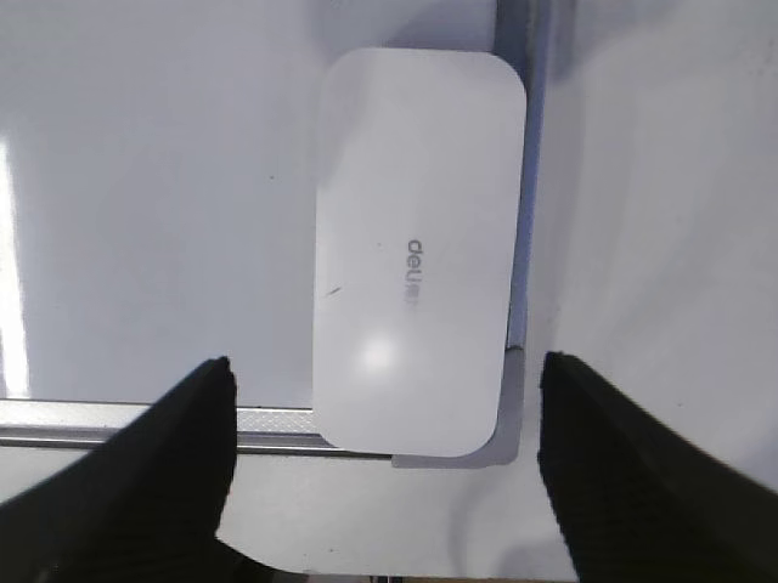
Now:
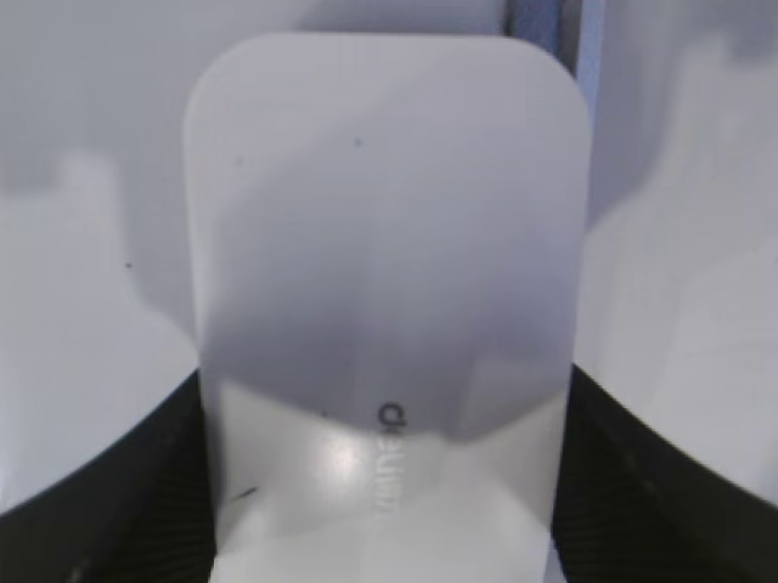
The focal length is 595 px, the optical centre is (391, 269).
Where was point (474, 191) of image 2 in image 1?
[467, 129]
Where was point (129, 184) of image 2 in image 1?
[282, 130]
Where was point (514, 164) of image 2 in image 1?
[488, 116]
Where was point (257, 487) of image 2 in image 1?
[340, 288]
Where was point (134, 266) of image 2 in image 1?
[275, 179]
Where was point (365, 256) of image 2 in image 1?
[407, 159]
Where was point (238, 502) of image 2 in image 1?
[330, 296]
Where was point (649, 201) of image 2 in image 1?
[590, 172]
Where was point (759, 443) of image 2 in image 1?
[676, 358]
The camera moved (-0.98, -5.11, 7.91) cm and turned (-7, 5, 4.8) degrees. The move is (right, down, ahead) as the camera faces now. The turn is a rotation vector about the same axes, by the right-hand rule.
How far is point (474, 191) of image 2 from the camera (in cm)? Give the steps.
Match in image 1: (467, 129)
Lens distortion: small
With the camera's turn undone = (467, 129) rotated by (7, -5, -4.8) degrees = (401, 47)
Shift in y = 47 - 191 = -144 px
Pixels from centre = 47 - 269 = -222 px
Depth = (focal length × move down - pixels from centre × move ahead) / shift = (595 × (-5.11) - (-222) × 7.91) / (-144) = (-3040.45 - (-1756.02)) / (-144) = -1284.43 / (-144) = 8.9 cm
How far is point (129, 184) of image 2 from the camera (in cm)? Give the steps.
Match in image 1: (282, 130)
Lens distortion: small
With the camera's turn undone = (282, 130) rotated by (7, -5, -4.8) degrees = (207, 59)
Shift in y = 59 - 184 = -125 px
Pixels from centre = 59 - 269 = -210 px
Depth = (focal length × move down - pixels from centre × move ahead) / shift = (595 × (-5.11) - (-210) × 7.91) / (-125) = (-3040.45 - (-1661.1)) / (-125) = -1379.35 / (-125) = 11.0 cm
